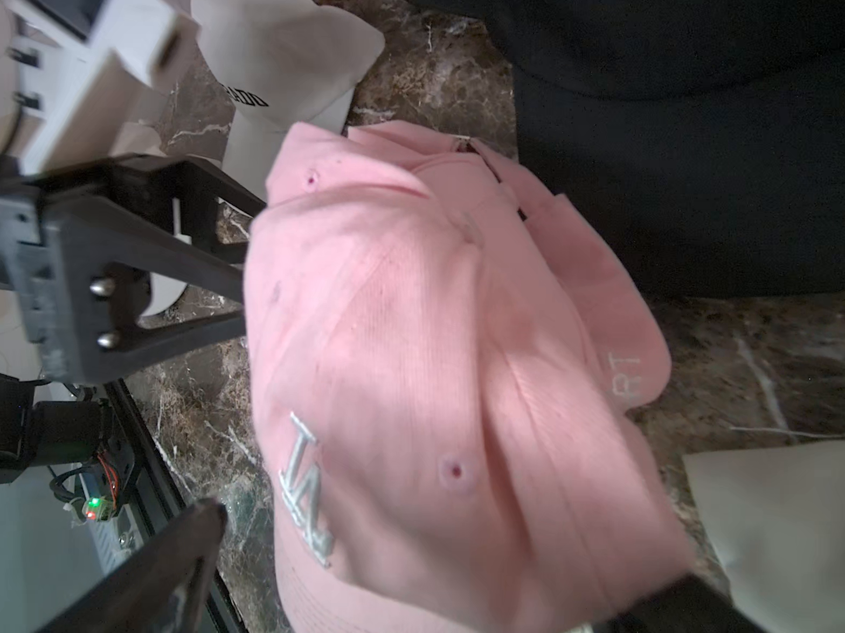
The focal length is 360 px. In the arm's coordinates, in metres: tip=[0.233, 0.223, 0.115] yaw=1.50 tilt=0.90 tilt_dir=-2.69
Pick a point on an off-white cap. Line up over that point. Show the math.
Off-white cap: pixel (287, 50)
Spot straight below the gripper: (512, 472)
Offset right in the picture ≈ -0.111 m
Offset up in the picture ≈ 0.247 m
Picture right, in the arm's axes = (cos(yaw), sin(yaw)) = (cos(1.50), sin(1.50)) = (0.071, 0.997)
Picture up, in the arm's axes = (-sin(yaw), cos(yaw)) = (-0.997, 0.071)
Move = offset right × picture right + offset up × picture up = -0.111 × (0.071, 0.997) + 0.247 × (-0.997, 0.071) = (-0.254, -0.093) m
Target = tip + move = (0.233, 0.223) + (-0.254, -0.093) = (-0.021, 0.130) m
Length of the move = √((-0.254)² + (-0.093)²) = 0.270 m
Lined up already (within 0.02 m)? 0.270 ≥ 0.02, so no
